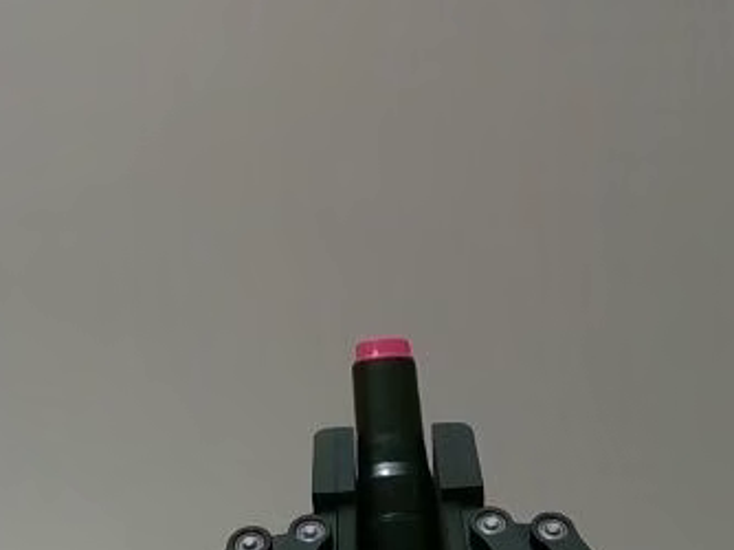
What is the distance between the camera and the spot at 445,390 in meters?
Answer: Approximately 0.312 m
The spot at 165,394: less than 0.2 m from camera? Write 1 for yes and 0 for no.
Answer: 0
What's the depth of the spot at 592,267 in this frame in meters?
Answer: Approximately 0.275 m
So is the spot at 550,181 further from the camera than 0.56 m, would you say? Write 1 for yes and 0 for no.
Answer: 0
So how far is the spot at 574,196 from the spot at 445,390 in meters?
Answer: Approximately 0.086 m
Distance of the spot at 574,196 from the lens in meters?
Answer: Approximately 0.271 m
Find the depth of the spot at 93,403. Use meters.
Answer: Approximately 0.396 m
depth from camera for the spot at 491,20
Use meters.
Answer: Approximately 0.266 m
